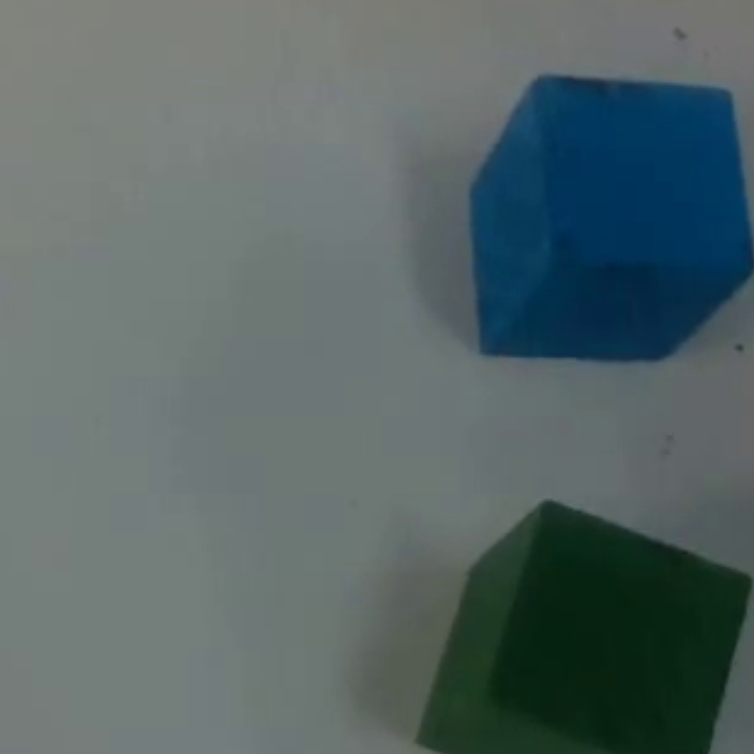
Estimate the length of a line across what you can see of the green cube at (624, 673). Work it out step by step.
True size ≈ 6.3 cm
Opposite edges: (458, 618), (719, 705)
Apparent size = √((719 − 458)² + (705 − 618)²) = 275 px
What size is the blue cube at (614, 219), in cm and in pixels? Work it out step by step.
True size ≈ 6.7 cm
Opposite edges: (614, 83), (614, 361)
Apparent size = 361 − 83 = 278 px
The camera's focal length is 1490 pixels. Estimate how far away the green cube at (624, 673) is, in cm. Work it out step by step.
Depth = focal length × true size ÷ apparent size = 1490 × 6.3 ÷ 275 = 34.1 cm
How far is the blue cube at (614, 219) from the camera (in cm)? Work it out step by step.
Depth = focal length × true size ÷ apparent size = 1490 × 6.7 ÷ 278 = 35.9 cm
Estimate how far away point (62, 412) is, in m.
0.370
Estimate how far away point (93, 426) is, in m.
0.370
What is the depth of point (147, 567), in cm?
36.1
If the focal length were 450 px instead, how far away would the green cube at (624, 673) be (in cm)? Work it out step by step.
Depth = focal length × true size ÷ apparent size = 450 × 6.3 ÷ 275 = 10.3 cm
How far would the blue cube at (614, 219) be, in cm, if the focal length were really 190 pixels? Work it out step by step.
Depth = focal length × true size ÷ apparent size = 190 × 6.7 ÷ 278 = 4.6 cm
